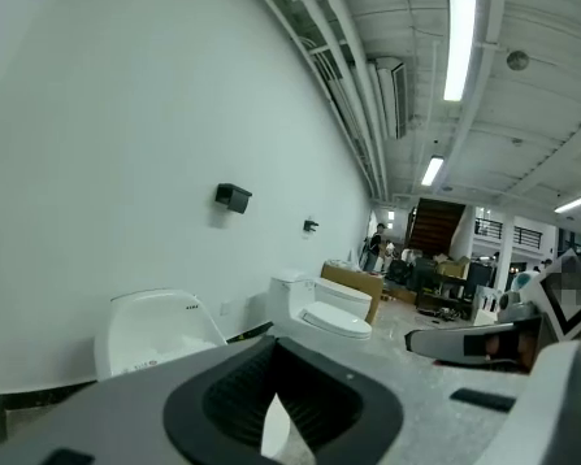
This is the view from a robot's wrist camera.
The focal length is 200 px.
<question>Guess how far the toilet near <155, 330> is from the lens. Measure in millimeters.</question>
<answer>486 mm</answer>
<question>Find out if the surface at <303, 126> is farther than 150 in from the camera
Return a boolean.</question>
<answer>false</answer>
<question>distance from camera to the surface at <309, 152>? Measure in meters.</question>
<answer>1.81 m</answer>
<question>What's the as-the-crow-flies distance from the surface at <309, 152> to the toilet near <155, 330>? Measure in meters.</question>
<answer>1.80 m</answer>
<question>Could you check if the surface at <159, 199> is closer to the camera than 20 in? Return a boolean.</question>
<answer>false</answer>
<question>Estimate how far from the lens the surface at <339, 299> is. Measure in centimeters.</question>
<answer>182 cm</answer>
